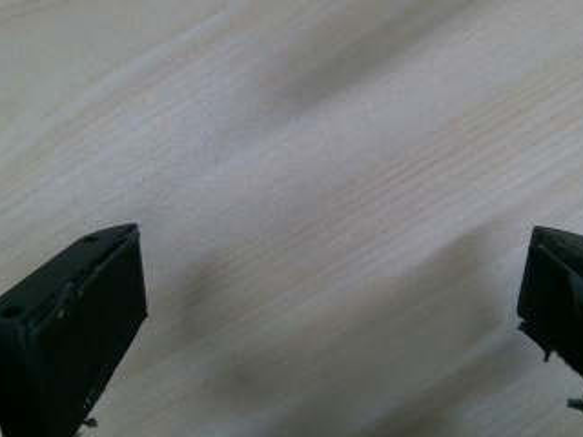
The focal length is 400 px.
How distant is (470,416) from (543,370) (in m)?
0.023

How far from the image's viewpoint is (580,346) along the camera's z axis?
0.071 m

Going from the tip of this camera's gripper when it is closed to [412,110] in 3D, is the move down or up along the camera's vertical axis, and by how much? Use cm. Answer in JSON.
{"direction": "up", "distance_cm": 3.8}

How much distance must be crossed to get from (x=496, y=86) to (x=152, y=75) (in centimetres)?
10.4

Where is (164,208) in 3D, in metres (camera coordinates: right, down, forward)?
(-0.037, -0.003, 0.116)

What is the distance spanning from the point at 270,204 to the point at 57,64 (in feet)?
0.272

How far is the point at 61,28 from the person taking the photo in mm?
127

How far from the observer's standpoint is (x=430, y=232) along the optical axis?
0.363 ft

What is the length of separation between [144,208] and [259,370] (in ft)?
0.188

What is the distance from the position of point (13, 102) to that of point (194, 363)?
0.099 metres

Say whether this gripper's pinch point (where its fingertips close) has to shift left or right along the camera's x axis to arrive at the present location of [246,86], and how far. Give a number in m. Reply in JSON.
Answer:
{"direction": "left", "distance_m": 0.025}

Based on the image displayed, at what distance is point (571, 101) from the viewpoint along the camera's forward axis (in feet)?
0.371

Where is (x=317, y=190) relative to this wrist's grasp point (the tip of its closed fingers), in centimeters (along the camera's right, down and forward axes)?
(-0.4, -1.5, 0.2)

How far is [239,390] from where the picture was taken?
108mm

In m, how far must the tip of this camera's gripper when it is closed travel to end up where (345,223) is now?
0.007

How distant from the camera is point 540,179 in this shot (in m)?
0.111

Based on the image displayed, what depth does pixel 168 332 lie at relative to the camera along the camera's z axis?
11.1 cm

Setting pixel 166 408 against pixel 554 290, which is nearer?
pixel 554 290

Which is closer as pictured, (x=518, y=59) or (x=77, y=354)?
(x=77, y=354)

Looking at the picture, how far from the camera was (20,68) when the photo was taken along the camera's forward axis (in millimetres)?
126

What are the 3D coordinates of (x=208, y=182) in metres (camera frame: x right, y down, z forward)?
(-0.024, -0.010, 0.117)

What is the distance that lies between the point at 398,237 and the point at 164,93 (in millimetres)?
82

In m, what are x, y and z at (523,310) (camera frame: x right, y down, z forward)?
(0.053, 0.021, 0.089)

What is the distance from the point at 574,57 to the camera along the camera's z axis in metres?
0.115
